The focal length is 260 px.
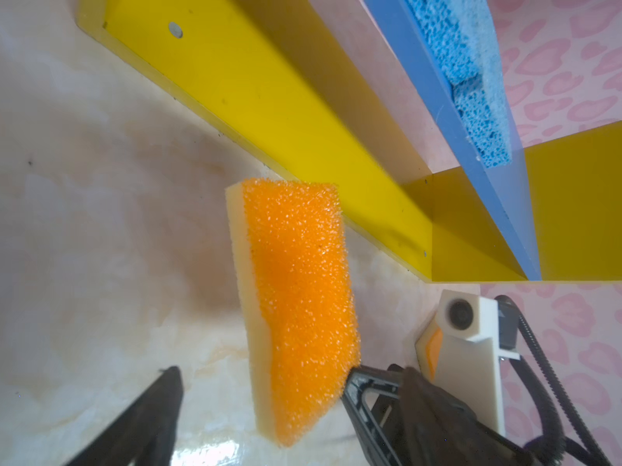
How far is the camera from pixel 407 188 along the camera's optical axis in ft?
1.404

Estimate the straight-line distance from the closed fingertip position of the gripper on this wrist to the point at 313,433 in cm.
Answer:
18.5

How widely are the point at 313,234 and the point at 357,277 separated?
0.187 metres

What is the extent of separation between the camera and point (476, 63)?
5.67 inches

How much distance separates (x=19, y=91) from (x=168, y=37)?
0.091 metres

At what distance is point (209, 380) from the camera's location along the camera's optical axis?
0.174 m

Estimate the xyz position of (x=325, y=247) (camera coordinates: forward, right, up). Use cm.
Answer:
(15.2, 0.7, -0.8)

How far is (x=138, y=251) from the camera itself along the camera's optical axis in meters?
0.150

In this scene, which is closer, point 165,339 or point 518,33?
point 165,339

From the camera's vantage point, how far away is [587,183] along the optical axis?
0.371m

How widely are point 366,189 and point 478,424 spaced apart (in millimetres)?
284

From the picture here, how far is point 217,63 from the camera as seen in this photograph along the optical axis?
0.195 m

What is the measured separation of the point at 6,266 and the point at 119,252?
1.79 inches

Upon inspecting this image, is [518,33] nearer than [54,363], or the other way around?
[54,363]

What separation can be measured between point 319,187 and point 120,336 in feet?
0.459

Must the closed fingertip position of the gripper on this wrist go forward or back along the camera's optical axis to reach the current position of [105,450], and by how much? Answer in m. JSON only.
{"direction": "back", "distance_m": 0.032}

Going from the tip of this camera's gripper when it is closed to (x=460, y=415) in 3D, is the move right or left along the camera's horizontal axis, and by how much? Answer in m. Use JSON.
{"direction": "right", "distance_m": 0.052}

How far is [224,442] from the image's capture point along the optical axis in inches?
6.95

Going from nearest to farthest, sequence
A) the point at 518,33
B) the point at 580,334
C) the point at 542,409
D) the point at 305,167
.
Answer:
the point at 542,409
the point at 305,167
the point at 518,33
the point at 580,334

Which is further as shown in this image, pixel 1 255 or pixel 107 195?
pixel 107 195

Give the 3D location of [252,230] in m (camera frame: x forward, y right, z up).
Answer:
(0.118, -0.027, 0.001)

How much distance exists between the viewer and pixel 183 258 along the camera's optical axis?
17.0cm

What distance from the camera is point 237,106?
0.670 feet

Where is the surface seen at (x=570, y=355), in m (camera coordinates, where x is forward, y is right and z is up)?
(0.633, 0.575, -0.254)

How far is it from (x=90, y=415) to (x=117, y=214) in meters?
0.101

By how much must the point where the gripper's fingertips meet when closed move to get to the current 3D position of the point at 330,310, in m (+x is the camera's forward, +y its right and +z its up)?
(0.055, 0.019, 0.010)

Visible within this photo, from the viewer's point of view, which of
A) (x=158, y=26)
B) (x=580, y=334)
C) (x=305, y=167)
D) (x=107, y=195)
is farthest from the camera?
(x=580, y=334)
